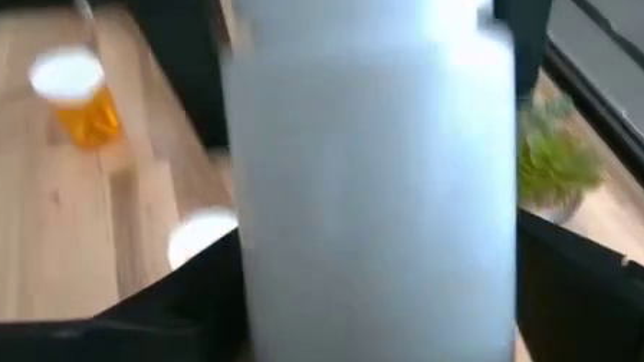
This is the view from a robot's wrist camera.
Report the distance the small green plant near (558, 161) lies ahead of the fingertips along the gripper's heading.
0.179 metres
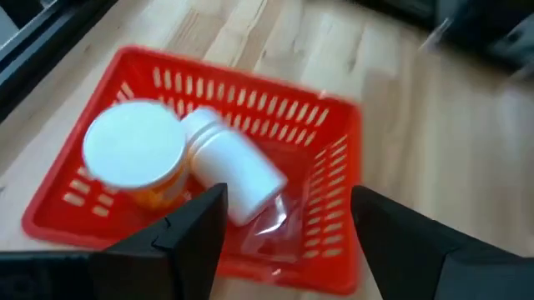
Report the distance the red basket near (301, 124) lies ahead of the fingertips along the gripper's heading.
0.089 metres
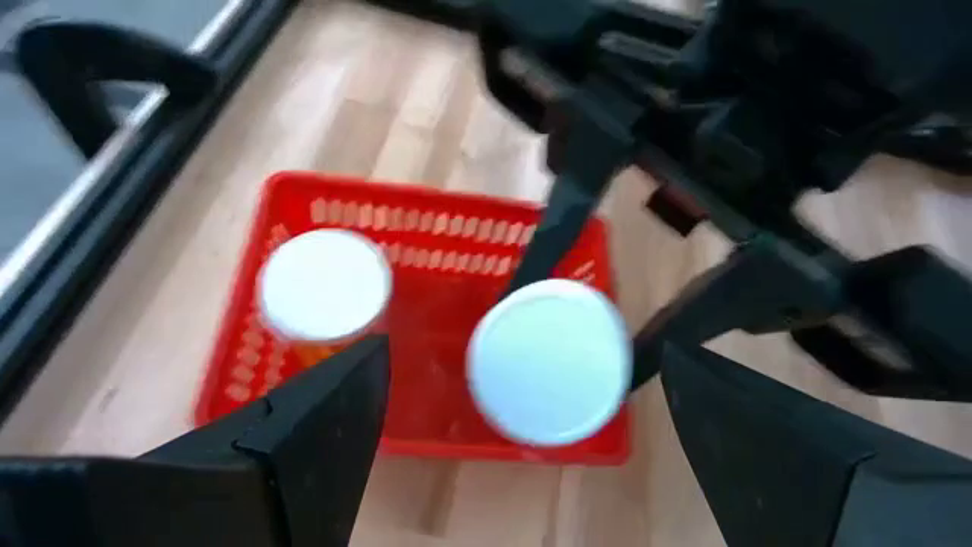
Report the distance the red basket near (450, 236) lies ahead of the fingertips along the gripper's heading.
0.132 metres
